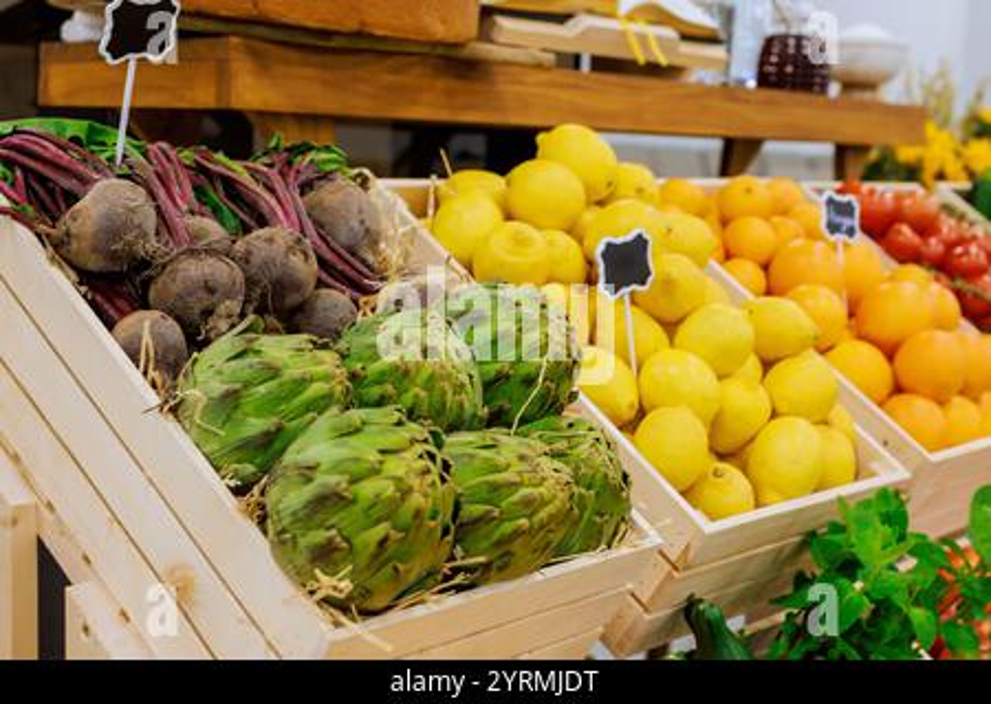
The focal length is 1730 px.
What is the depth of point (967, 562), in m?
1.339
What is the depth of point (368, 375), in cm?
103.2
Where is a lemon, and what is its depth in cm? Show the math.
Position in the image: (785, 460)
Endpoints: (767, 504), (802, 419)
Apparent size = √((802 − 767)² + (504 − 419)²) = 92 px
Actual size ≈ 7.3 cm
Distance = focal length × actual size / apparent size = 1730 × 7.3 / 92 = 137.3 cm
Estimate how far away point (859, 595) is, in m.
1.265
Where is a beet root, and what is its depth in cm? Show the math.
Position in the image: (109, 229)
Endpoints: (58, 251), (153, 205)
Apparent size = √((153 − 58)² + (251 − 205)²) = 106 px
Actual size ≈ 6.5 cm
Distance = focal length × actual size / apparent size = 1730 × 6.5 / 106 = 106.1 cm
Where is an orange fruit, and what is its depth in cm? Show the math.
Position in the image: (895, 315)
Endpoints: (857, 333), (930, 298)
Apparent size = √((930 − 857)² + (333 − 298)²) = 81 px
Actual size ≈ 7.4 cm
Distance = focal length × actual size / apparent size = 1730 × 7.4 / 81 = 158.0 cm
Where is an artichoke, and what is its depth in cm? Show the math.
Position in the image: (362, 509)
Endpoints: (355, 606), (368, 410)
Apparent size = √((368 − 355)² + (606 − 410)²) = 196 px
Actual size ≈ 10.8 cm
Distance = focal length × actual size / apparent size = 1730 × 10.8 / 196 = 95.3 cm
